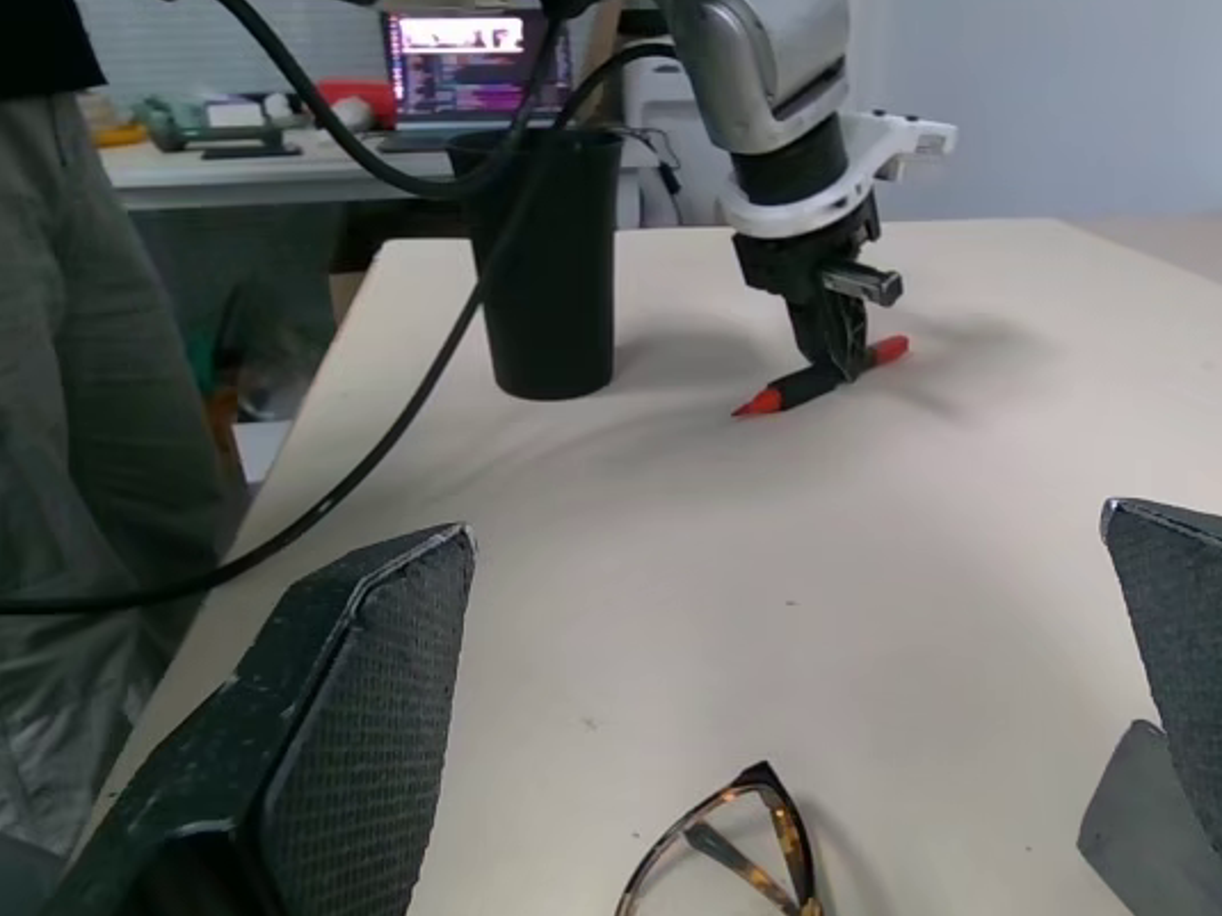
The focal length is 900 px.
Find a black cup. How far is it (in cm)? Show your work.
Position in the image: (553, 288)
Edges: (476, 261), (613, 265)
Apparent span = sqrt((613 - 476)**2 + (265 - 261)**2) = 137 px
Real span ~ 6.2 cm
Distance from the camera = focal length * real span / apparent span = 900 * 6.2 / 137 = 40.7 cm
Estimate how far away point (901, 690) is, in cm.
24.5
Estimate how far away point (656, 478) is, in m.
0.359
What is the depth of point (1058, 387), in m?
0.433
